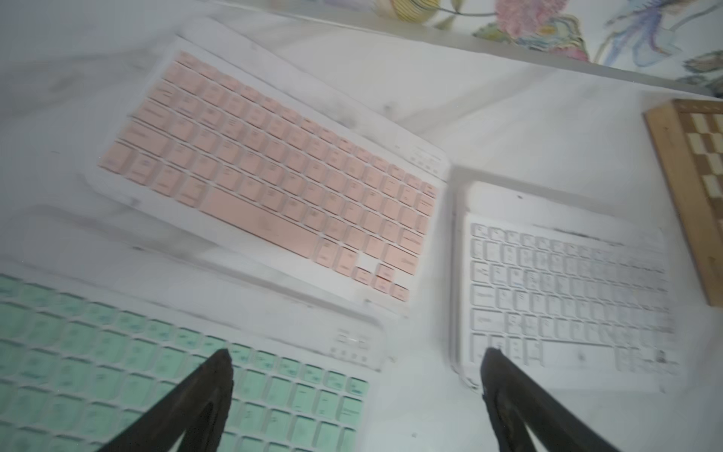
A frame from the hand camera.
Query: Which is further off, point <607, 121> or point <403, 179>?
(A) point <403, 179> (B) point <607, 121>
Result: (B)
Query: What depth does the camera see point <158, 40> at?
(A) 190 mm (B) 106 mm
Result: (A)
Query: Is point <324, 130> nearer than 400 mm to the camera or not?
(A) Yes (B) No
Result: (A)
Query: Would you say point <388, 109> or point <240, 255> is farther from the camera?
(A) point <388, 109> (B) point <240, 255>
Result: (A)
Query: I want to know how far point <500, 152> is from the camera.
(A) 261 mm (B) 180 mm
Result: (A)
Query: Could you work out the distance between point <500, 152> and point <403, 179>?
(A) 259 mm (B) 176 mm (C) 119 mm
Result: (C)
